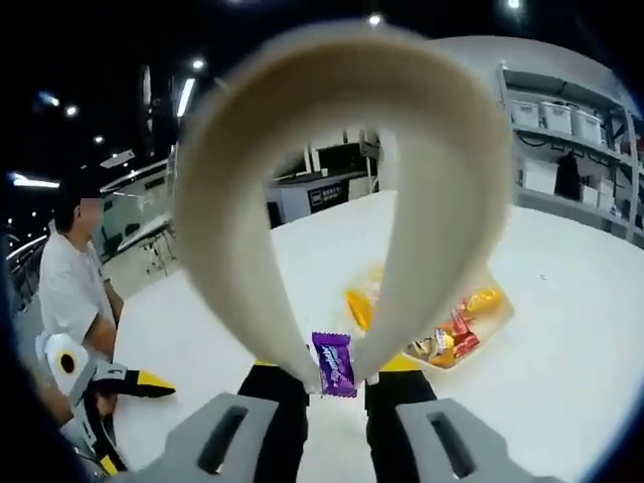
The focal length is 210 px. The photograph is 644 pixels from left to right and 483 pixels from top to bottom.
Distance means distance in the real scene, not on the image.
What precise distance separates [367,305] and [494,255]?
31.5 cm

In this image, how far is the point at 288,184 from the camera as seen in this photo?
2200mm

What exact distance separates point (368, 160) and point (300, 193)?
0.986m

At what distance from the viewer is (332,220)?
67.5cm

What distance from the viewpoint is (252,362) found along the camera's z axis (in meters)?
0.208

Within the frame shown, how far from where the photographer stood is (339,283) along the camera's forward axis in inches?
13.59

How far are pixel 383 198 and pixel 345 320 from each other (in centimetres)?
74.2

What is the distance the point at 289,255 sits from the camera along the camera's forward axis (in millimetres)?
473

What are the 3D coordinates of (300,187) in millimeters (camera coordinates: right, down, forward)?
(-329, -633, 2062)

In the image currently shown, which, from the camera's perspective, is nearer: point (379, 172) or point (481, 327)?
point (481, 327)

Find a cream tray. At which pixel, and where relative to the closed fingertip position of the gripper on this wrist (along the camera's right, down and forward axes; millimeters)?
(491, 324), offset (169, 29, 53)

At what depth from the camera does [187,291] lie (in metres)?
0.371

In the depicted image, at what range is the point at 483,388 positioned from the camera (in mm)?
131

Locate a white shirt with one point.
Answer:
[70, 292]

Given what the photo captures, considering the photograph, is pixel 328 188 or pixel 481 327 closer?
pixel 481 327

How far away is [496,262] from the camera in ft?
1.042

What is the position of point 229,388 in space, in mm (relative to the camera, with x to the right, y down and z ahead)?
(-111, 149, 173)

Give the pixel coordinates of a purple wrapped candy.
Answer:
(334, 364)

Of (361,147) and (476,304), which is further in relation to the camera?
(361,147)

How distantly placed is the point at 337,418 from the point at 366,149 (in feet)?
8.583
